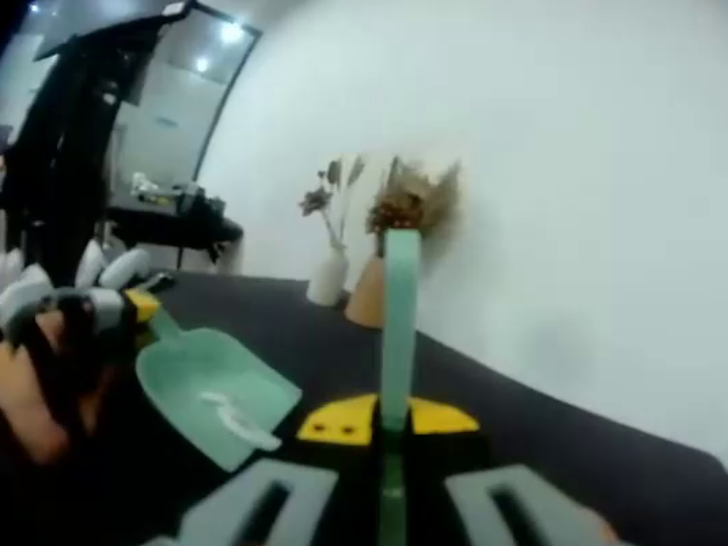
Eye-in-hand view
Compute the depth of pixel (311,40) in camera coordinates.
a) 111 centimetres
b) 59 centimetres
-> a
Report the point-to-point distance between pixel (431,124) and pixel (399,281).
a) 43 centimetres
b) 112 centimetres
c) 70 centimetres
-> c
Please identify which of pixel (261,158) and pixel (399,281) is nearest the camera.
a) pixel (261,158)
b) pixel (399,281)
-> b
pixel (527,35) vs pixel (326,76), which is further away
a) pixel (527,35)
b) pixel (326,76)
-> b
